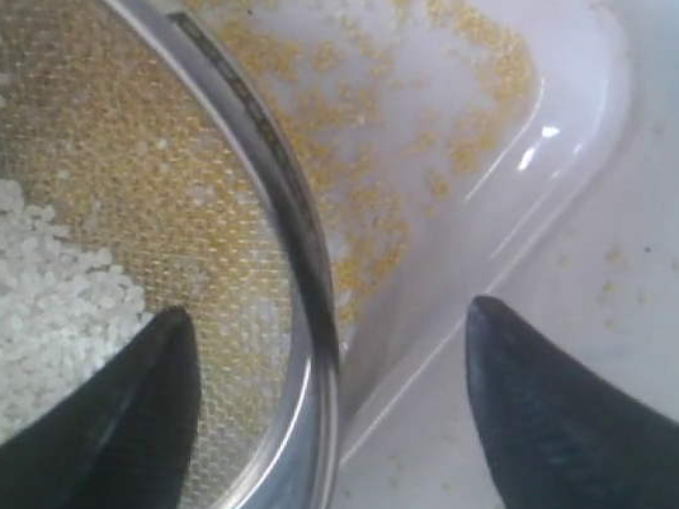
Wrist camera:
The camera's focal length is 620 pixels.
Operator: Report the distance the sieve at (128,123) lies ahead of the fingertips along the gripper's heading.
Robot: 5.0 cm
Operator: sideways offset the sieve at (128,123) vs gripper
Robot: 4.7 cm to the left
Operator: Compute the up-down displacement of the sieve at (128,123) from the gripper's pointing axis in the end effector's frame.
Robot: 3.4 cm up
